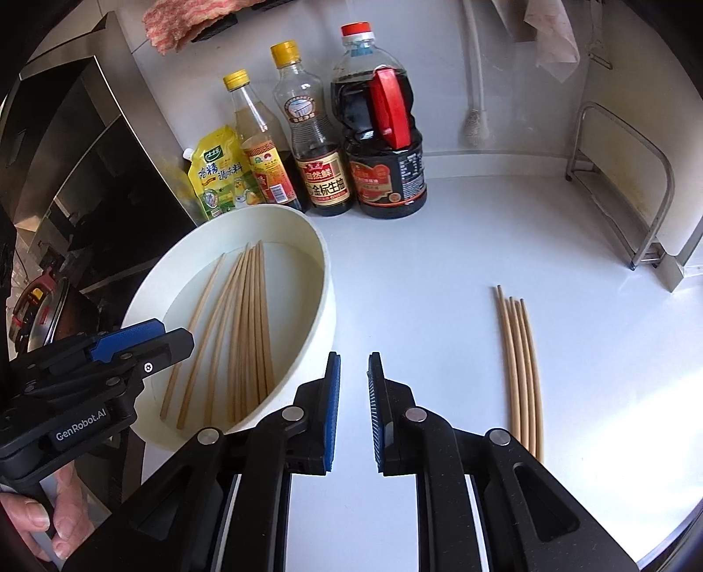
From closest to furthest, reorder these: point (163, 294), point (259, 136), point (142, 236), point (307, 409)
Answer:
point (307, 409) → point (259, 136) → point (163, 294) → point (142, 236)

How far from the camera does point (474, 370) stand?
0.719ft

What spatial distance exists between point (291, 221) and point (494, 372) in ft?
0.85

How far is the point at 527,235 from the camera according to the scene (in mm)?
287

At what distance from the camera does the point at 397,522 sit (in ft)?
0.53

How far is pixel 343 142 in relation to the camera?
310 mm

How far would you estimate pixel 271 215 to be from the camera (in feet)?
1.00

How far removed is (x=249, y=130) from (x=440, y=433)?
0.37 m

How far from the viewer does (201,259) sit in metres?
0.34

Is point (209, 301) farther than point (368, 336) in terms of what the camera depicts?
Yes

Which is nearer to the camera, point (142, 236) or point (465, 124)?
point (465, 124)

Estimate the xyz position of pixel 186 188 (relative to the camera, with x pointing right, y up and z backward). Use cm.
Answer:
(-28.6, 19.1, -37.1)

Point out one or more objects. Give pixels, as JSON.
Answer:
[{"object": "metal rack", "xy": [623, 185]}]

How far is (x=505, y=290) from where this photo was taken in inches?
10.03

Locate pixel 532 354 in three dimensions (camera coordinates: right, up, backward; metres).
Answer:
(0.166, -0.051, -0.207)

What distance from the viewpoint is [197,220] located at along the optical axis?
0.40m

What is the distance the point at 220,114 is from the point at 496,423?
524mm

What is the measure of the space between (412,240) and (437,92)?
225mm
